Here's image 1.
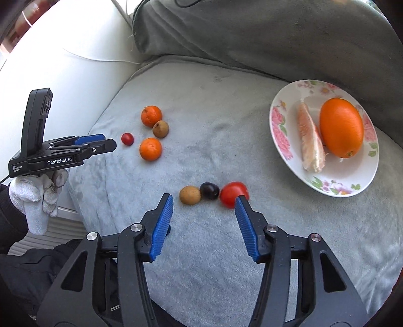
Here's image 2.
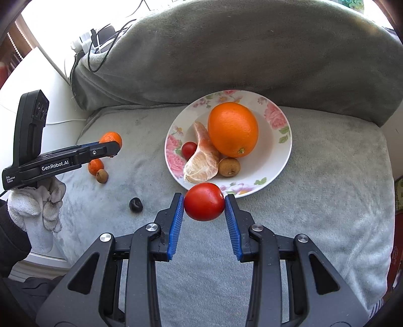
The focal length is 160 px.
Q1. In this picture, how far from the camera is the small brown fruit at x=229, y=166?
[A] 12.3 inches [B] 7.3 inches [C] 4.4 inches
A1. [B] 7.3 inches

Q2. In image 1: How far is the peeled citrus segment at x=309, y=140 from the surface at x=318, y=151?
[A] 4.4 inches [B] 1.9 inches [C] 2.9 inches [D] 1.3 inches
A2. [D] 1.3 inches

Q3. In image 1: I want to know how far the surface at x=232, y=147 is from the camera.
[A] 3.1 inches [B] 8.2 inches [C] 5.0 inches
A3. [B] 8.2 inches

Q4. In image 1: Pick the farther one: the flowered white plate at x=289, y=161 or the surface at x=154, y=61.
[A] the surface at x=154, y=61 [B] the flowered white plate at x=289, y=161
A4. [A] the surface at x=154, y=61

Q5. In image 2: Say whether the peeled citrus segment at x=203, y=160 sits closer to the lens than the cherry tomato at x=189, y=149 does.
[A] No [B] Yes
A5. [B] Yes

